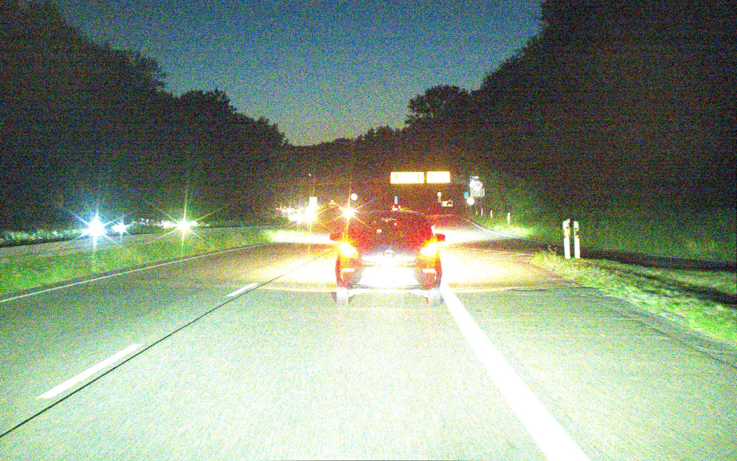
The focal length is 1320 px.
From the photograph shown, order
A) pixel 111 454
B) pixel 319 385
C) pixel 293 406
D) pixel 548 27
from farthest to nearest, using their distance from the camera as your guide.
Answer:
pixel 548 27 > pixel 319 385 > pixel 293 406 > pixel 111 454

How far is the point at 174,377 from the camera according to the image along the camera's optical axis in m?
11.8

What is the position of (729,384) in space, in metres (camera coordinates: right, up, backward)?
(3.24, -1.41, -11.72)

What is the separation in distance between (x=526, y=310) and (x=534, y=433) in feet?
35.7

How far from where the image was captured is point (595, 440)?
8.74 m

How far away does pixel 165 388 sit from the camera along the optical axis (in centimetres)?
1109

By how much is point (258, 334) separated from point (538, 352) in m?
3.60

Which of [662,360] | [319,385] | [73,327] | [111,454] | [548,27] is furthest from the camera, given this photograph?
[548,27]

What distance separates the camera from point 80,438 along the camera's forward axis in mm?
8634

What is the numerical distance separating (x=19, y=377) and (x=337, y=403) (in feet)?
10.5

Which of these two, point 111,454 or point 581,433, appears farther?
point 581,433

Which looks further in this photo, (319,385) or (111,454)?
(319,385)

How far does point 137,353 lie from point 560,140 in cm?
5516

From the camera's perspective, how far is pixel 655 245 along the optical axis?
48.4 m

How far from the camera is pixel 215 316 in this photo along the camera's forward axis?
18358 millimetres

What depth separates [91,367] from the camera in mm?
12549

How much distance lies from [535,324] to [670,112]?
33.3 m

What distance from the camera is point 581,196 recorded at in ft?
244

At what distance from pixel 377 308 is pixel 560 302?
3.40 metres

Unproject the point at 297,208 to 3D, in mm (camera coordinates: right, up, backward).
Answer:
(-4087, 1046, -78214)

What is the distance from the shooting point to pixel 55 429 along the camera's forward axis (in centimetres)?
891

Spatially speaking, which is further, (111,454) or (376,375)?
(376,375)

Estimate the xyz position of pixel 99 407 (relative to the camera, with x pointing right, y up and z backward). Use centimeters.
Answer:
(-204, -138, -1006)
